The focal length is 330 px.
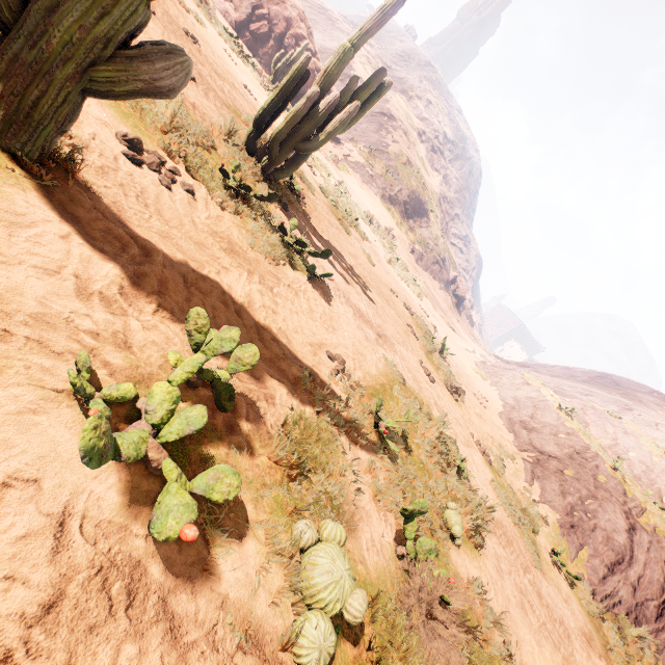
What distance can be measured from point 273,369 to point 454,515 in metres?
3.00

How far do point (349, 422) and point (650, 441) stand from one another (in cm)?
2021

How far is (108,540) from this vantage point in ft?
4.34

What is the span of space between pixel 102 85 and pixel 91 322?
144 cm

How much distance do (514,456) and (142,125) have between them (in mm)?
12214

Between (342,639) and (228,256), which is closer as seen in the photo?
(342,639)

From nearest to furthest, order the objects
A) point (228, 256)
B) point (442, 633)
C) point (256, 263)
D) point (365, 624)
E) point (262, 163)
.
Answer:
point (365, 624), point (442, 633), point (228, 256), point (256, 263), point (262, 163)

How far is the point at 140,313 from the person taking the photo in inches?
86.4

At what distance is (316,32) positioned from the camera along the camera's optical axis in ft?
169

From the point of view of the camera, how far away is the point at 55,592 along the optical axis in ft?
3.65

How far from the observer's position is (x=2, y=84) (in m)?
1.86

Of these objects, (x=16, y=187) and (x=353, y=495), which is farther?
(x=353, y=495)

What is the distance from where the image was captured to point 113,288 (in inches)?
82.3

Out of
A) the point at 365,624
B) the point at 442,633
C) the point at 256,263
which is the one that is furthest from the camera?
the point at 256,263

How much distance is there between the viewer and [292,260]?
5.42 m

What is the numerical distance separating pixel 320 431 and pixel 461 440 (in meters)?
5.56

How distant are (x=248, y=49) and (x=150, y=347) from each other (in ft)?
99.2

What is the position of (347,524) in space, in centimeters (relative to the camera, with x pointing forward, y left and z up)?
(263, -12, -151)

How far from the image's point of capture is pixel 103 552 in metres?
1.27

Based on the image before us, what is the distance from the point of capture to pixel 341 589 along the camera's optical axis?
1818 millimetres

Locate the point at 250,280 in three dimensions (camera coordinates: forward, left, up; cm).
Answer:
(387, 95, 61)

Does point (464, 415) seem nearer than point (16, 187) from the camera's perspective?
No

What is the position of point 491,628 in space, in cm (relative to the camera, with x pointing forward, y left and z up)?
(357, -171, -318)
